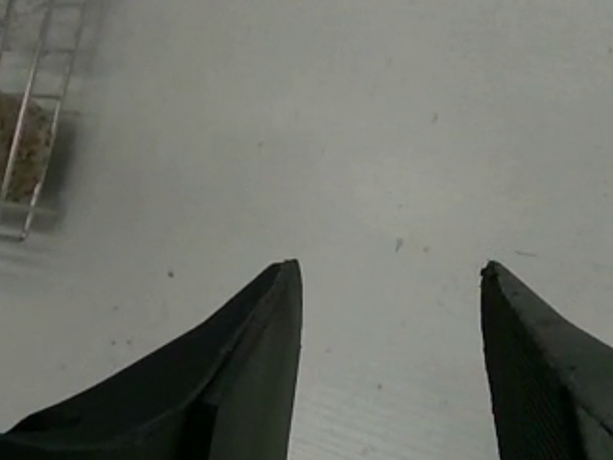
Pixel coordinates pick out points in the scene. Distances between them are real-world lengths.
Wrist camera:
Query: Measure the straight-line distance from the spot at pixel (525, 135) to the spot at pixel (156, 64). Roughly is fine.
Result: Around 9 inches.
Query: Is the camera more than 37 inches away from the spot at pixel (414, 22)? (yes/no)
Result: No.
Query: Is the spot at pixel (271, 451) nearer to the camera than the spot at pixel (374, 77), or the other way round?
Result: The spot at pixel (271, 451).
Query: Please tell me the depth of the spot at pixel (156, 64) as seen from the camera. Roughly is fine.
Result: Around 18 inches.
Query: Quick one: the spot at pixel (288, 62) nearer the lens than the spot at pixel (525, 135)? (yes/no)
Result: No.
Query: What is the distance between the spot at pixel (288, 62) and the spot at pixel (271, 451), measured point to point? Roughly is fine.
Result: Around 13 inches.
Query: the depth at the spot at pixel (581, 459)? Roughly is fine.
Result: Around 3 inches.
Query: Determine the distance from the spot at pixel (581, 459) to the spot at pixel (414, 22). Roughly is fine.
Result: Around 13 inches.
